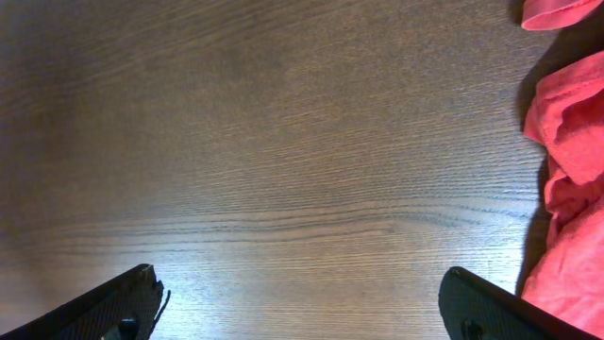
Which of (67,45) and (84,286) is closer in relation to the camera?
(67,45)

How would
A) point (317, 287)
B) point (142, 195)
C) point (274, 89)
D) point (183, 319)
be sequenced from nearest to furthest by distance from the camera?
point (274, 89)
point (317, 287)
point (142, 195)
point (183, 319)

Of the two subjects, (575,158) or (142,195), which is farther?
(142,195)

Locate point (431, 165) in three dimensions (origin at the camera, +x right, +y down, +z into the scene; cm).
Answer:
(9.7, -0.2, 22.3)

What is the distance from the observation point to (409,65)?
0.21 meters

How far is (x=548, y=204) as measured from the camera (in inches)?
7.95

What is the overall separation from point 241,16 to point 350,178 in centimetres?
15.3

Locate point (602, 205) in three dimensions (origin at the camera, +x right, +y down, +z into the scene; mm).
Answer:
(180, 22, 180)

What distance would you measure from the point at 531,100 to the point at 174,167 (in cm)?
28.7

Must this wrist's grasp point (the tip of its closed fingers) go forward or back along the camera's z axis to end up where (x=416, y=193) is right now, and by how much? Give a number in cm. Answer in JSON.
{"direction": "forward", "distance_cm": 13.6}

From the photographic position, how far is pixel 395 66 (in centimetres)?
21.6

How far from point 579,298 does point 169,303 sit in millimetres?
357

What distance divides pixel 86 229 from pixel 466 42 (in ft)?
1.32

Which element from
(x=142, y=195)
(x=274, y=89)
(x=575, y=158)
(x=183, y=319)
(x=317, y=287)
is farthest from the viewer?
(x=183, y=319)

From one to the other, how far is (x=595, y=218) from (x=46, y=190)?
1.610ft

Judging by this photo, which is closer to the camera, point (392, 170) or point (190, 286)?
point (392, 170)

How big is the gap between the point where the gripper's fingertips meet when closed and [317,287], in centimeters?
19.2

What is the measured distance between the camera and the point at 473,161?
0.21m

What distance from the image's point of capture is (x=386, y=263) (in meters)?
0.25

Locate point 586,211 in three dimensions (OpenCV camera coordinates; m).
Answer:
(0.177, 0.026, 0.187)

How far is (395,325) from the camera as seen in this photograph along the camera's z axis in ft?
0.85

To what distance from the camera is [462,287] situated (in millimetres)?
84

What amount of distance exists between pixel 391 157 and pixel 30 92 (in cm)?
36.7

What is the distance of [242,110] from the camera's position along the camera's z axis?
25.5cm

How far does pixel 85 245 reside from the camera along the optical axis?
13.55 inches

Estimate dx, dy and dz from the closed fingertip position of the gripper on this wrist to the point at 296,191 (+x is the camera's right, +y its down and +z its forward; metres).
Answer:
(-0.002, -0.016, 0.163)

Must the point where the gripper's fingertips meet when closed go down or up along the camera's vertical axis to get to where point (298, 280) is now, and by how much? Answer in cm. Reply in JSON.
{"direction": "down", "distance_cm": 6.5}
